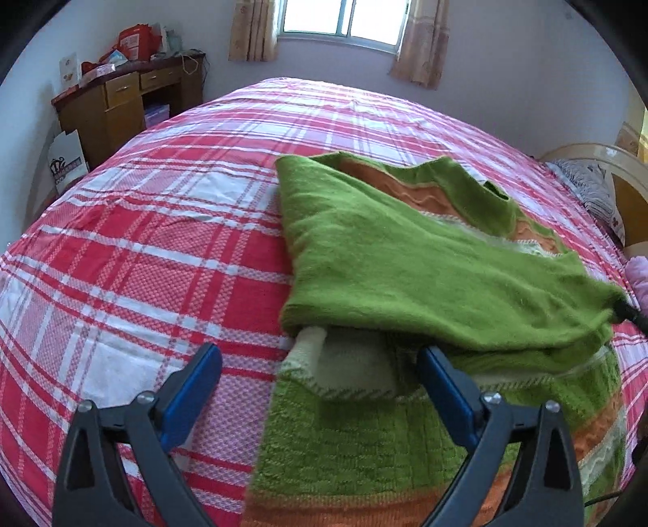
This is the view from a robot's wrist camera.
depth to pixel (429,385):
9.3cm.
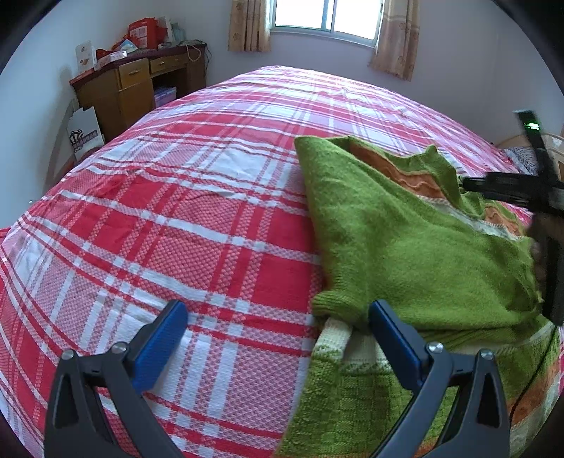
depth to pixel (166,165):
17.6cm.
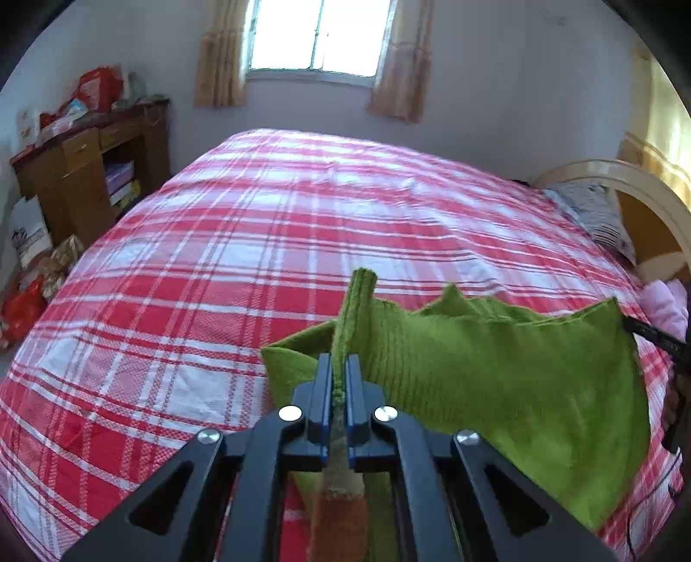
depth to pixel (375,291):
28.2cm.
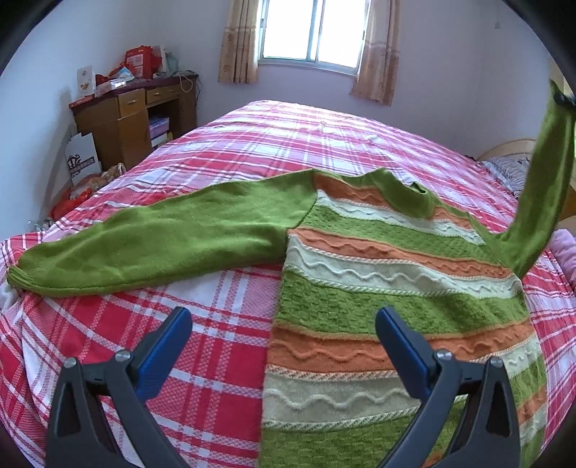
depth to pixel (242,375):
13.5cm.
